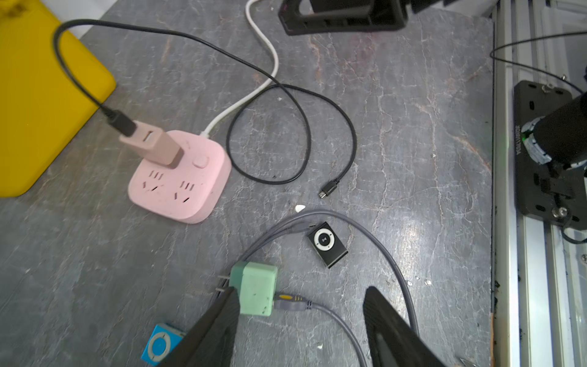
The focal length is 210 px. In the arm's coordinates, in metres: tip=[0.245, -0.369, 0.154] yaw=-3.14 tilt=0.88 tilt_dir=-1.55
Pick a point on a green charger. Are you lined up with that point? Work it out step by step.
Green charger: at (254, 291)
Going straight down, the gripper lands at: (301, 285)
Offset right in the picture ≈ -0.045 m
Offset up in the picture ≈ -0.004 m
Picture right, in the arm's axes = (cos(yaw), sin(yaw)) = (cos(-3.14), sin(-3.14)) = (-1.000, -0.002)
Picture up, in the arm's axes = (-sin(yaw), cos(yaw)) = (0.002, -1.000)
Move = offset right * picture right + offset up * picture up = -0.045 * (-1.000, -0.002) + (-0.004) * (0.002, -1.000) = (0.045, 0.004) m
Target = tip + move = (0.245, -0.369) + (0.045, 0.004) = (0.290, -0.365) m
Distance to move = sqrt(0.045^2 + 0.004^2) = 0.045 m
Lined up (within 0.02 m)? 0.045 >= 0.02, so no
